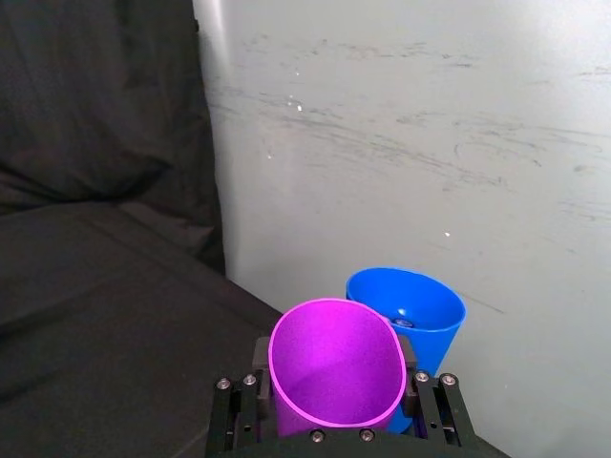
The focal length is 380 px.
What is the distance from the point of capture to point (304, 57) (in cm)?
65.1

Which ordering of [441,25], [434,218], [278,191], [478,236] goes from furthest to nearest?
1. [278,191]
2. [434,218]
3. [478,236]
4. [441,25]

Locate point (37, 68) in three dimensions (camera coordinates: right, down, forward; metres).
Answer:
(-0.410, -0.248, 0.572)

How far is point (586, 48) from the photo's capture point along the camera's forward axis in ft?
1.28

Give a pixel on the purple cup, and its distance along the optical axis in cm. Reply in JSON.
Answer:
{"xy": [334, 367], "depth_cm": 17.2}

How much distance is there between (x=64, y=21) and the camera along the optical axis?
56.1cm

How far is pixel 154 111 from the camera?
66.8cm

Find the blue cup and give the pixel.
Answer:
(410,304)

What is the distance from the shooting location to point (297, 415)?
0.415 ft

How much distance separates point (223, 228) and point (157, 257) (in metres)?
0.47

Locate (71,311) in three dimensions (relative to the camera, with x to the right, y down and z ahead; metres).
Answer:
(-0.280, 0.098, 0.446)

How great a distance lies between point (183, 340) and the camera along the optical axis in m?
0.41

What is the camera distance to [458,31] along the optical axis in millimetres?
468

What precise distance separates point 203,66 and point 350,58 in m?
0.41

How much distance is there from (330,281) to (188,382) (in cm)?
46.1

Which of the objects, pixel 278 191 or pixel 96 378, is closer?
pixel 96 378

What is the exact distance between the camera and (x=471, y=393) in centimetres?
63.4

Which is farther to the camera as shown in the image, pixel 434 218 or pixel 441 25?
pixel 434 218

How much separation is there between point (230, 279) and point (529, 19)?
905mm
